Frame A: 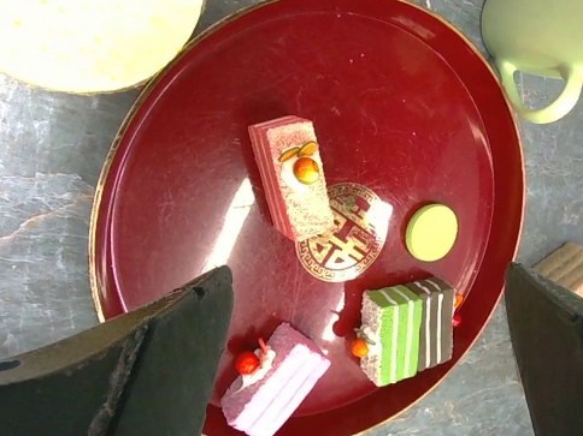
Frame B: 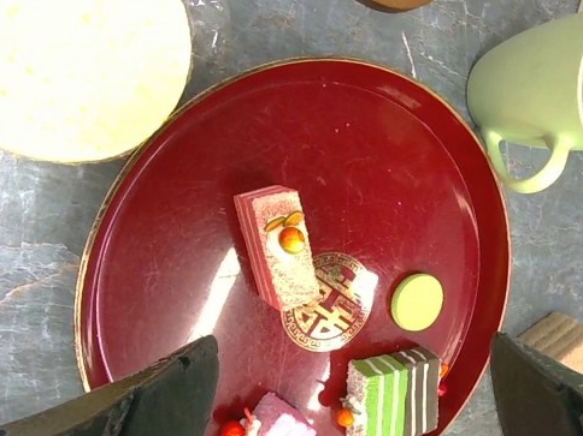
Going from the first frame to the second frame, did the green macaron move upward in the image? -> no
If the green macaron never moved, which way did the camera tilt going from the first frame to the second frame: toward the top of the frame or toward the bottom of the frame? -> toward the top of the frame
